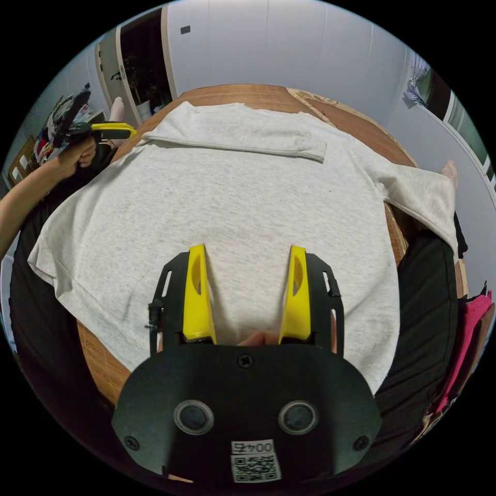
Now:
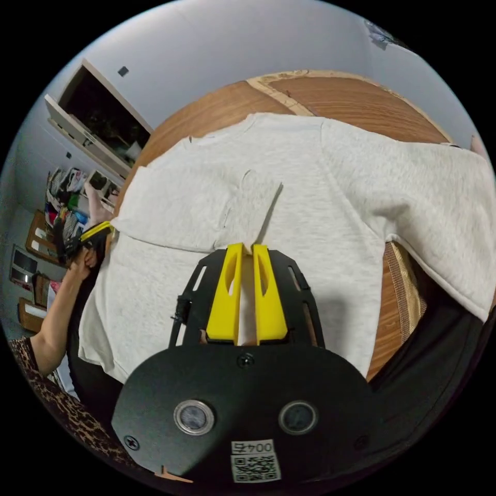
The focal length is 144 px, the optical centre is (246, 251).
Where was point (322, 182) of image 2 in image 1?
[350, 162]
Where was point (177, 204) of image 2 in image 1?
[243, 135]
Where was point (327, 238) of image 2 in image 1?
[355, 184]
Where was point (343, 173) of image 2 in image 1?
[363, 161]
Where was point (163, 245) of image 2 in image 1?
[226, 152]
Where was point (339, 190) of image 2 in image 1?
[360, 167]
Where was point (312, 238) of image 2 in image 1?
[348, 181]
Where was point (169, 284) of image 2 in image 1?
[233, 177]
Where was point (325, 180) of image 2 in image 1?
[352, 162]
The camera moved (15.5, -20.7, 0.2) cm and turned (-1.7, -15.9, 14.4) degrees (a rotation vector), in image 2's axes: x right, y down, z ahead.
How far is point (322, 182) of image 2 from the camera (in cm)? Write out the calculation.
Match in image 1: (350, 162)
Lens distortion: too large to triangulate
Depth by eye ~ 19.2 cm
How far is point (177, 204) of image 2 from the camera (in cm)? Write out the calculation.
Match in image 1: (243, 135)
Lens distortion: too large to triangulate
Depth by eye ~ 29.7 cm
